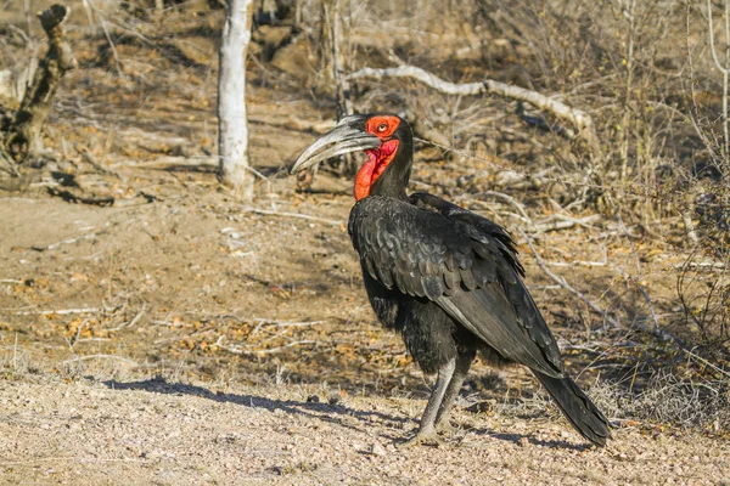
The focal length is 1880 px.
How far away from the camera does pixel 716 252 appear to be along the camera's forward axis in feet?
40.9

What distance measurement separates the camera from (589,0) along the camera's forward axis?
69.2 ft

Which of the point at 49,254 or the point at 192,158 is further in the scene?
the point at 192,158

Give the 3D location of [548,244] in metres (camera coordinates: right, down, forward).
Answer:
(1.92, 0.02, 19.73)

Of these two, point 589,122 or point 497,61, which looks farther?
point 497,61

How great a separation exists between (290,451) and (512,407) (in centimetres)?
282

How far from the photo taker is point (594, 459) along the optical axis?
9695 millimetres

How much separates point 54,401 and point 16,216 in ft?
32.3

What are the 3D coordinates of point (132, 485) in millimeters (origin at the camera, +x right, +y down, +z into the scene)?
(-1017, 1059, 8219)

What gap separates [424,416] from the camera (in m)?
10.2

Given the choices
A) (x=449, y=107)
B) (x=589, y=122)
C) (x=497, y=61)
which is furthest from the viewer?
(x=497, y=61)

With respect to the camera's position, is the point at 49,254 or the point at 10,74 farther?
the point at 10,74

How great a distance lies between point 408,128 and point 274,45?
2289cm

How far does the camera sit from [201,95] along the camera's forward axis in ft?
105

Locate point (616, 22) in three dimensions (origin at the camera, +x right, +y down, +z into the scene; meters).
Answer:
(2.58, -2.26, 19.31)

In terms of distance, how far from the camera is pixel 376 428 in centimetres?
1073

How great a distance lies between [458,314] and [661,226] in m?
8.62

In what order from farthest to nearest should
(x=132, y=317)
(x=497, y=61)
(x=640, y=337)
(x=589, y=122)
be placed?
(x=497, y=61) → (x=589, y=122) → (x=132, y=317) → (x=640, y=337)

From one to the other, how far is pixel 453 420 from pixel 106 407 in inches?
83.4

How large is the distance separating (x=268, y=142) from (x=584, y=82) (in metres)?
6.70

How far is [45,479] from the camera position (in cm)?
820

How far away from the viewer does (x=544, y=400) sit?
12312mm

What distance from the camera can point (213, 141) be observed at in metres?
27.5
